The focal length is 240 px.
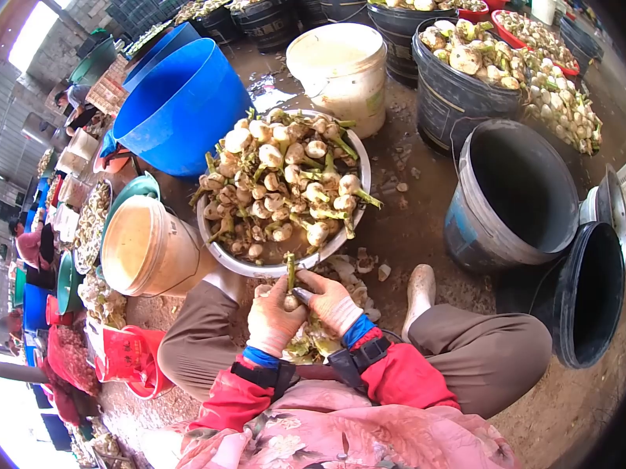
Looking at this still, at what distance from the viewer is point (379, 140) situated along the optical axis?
843 millimetres

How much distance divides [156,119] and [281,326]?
740 millimetres

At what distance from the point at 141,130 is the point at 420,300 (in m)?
1.02

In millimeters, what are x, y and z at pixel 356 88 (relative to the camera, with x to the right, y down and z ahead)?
(133, -428, 607)

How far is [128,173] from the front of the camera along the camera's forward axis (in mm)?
1354

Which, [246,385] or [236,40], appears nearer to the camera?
[246,385]

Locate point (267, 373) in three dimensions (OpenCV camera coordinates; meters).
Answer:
(-0.072, 0.229, 0.343)

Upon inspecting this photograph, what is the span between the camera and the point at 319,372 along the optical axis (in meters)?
0.49

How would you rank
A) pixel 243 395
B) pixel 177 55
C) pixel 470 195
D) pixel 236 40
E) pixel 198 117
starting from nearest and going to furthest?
pixel 243 395 → pixel 470 195 → pixel 198 117 → pixel 177 55 → pixel 236 40

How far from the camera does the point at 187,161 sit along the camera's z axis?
0.81m

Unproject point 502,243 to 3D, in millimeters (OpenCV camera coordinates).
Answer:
(355, 20, 346)

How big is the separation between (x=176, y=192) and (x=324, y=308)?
1.07 metres

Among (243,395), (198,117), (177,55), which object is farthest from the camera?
(177,55)

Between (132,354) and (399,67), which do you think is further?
(399,67)

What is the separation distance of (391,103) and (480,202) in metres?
0.73

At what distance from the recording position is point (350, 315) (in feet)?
1.19

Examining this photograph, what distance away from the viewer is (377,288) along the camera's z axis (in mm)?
685

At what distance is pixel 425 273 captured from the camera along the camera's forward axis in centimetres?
60.8

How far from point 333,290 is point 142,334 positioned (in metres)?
0.64

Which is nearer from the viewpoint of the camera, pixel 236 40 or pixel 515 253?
pixel 515 253

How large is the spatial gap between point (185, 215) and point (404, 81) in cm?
126.7

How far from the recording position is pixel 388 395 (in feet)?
0.96

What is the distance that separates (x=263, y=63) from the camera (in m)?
1.42
